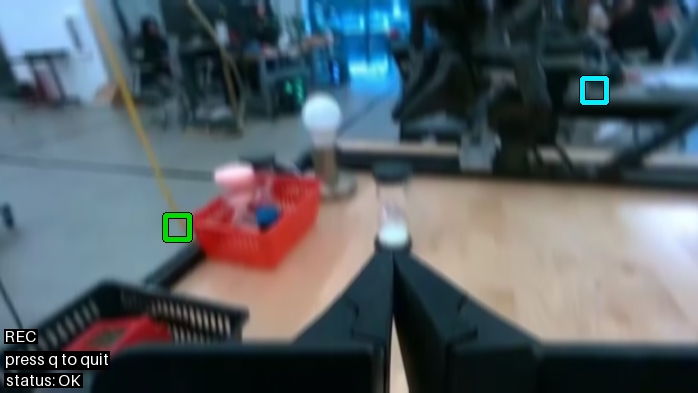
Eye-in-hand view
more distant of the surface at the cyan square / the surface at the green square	the surface at the green square
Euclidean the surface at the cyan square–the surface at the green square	84.2 inches
